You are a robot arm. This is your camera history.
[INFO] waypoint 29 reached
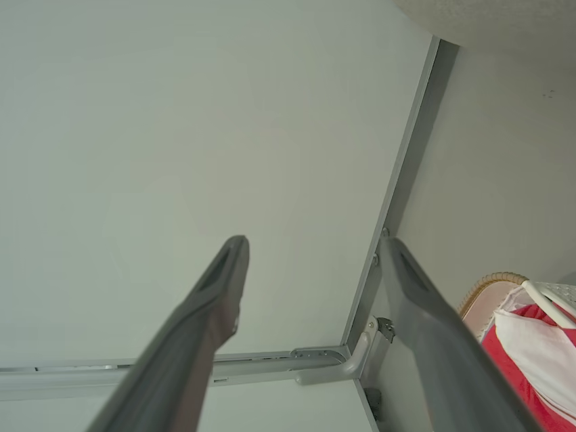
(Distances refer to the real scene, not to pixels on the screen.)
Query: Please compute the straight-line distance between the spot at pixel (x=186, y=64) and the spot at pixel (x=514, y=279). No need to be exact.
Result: approx. 62 centimeters
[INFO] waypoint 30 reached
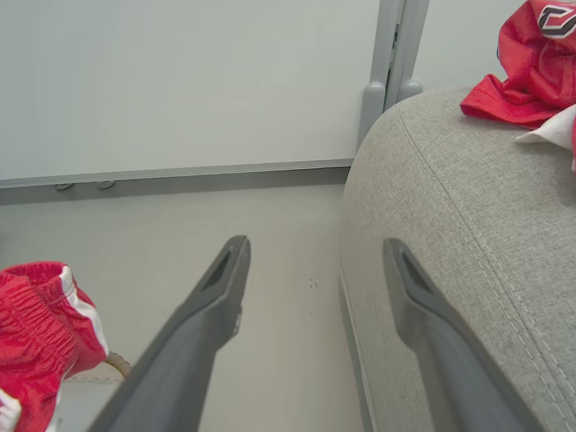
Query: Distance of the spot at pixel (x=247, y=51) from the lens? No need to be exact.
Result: approx. 54 centimeters
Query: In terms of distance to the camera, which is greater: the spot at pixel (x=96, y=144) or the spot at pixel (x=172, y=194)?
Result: the spot at pixel (x=172, y=194)
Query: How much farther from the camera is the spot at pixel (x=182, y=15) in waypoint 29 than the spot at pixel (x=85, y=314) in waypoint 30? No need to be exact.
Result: 34 centimeters
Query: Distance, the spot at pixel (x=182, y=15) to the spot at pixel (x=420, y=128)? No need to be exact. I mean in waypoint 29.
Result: approx. 57 centimeters
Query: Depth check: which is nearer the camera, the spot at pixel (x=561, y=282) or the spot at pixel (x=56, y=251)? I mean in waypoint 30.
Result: the spot at pixel (x=561, y=282)
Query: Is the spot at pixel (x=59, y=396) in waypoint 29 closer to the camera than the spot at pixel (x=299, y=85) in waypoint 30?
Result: no
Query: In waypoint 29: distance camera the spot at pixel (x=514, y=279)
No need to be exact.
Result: approx. 36 centimeters
